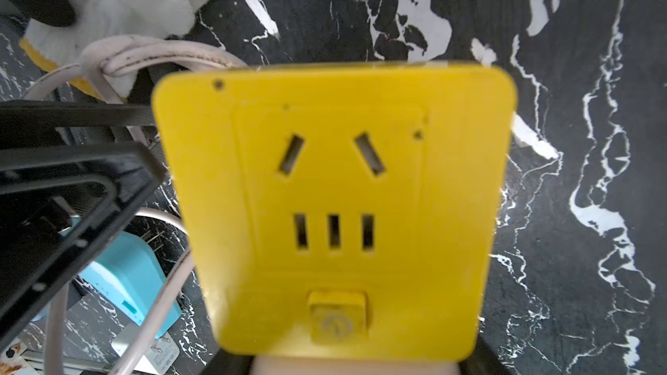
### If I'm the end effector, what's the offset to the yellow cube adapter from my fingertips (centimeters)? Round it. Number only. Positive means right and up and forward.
0, 7, -2

